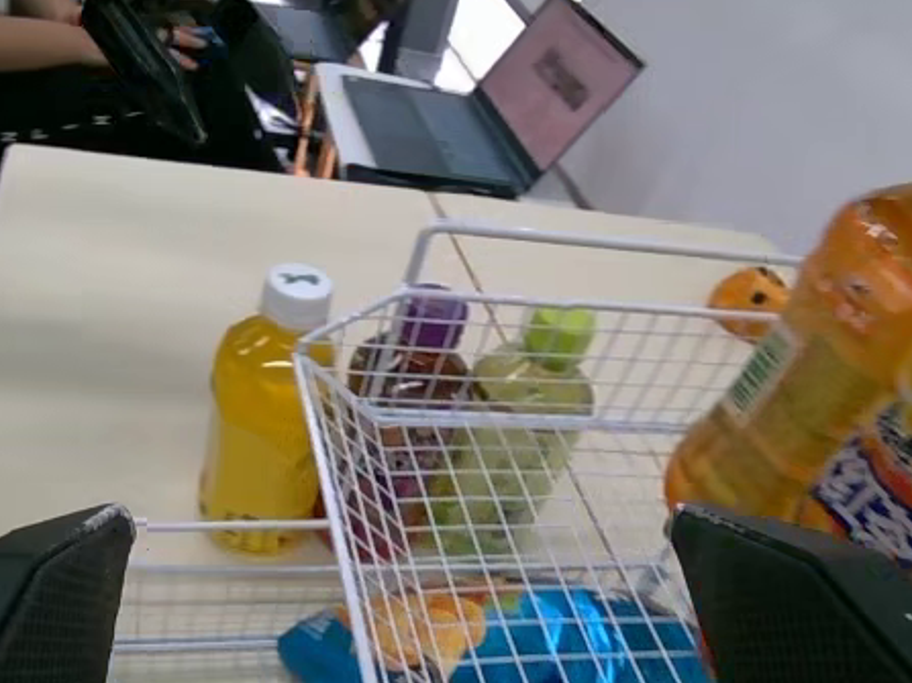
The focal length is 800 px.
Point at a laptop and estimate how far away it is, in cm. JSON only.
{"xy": [490, 139], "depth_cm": 115.3}
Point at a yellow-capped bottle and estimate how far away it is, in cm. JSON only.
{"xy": [258, 469], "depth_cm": 39.4}
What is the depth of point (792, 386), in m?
0.236
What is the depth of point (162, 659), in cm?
38.4
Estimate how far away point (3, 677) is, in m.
0.064
